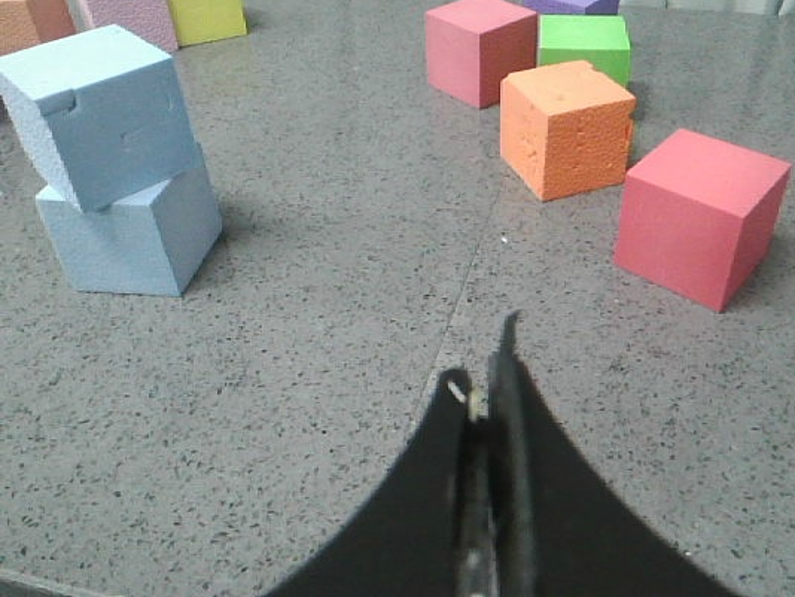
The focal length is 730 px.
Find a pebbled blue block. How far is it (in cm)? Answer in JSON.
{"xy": [94, 99], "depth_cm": 32.7}
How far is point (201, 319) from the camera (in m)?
0.372
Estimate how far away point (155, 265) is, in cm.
37.2
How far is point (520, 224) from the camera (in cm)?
43.5
